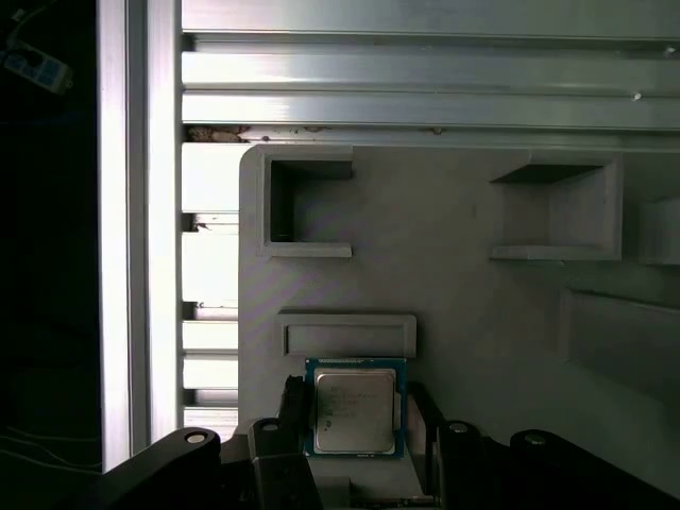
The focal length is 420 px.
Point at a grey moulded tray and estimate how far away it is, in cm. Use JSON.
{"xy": [310, 335], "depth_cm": 17.5}
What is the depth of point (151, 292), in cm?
19.0
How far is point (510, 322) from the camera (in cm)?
18.5
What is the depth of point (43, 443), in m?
1.036
